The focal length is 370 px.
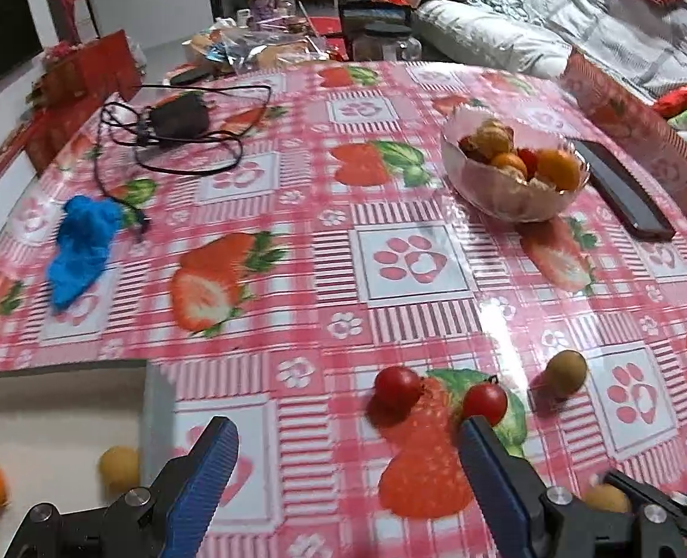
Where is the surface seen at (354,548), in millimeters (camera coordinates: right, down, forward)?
(5, 118, 130)

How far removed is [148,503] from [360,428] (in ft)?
0.393

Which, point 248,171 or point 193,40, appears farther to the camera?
point 193,40

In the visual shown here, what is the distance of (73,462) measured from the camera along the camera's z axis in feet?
0.490

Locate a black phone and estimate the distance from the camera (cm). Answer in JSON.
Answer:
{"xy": [621, 189], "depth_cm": 29.1}

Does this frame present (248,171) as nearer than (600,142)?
Yes

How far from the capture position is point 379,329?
20.5 cm

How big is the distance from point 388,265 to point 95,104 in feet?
7.717

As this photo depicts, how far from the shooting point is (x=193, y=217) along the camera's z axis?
10.96 inches

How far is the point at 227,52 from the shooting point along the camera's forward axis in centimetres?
72.3

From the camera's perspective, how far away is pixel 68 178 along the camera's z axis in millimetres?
344

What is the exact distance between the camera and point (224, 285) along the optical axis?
0.758 ft

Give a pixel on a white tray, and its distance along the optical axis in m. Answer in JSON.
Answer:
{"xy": [39, 398], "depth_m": 0.169}

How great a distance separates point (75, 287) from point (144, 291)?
70mm

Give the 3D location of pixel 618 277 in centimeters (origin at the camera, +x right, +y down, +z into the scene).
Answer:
(21.3, -0.9, 22.8)

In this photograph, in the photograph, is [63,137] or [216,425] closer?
[216,425]

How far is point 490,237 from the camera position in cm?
25.3

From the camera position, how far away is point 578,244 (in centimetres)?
24.9

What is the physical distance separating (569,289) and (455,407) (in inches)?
4.96

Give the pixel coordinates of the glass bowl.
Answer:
(510, 200)

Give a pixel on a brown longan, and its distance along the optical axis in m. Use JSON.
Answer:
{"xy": [564, 375], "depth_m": 0.160}

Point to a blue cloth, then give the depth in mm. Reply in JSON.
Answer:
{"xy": [80, 249], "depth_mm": 255}
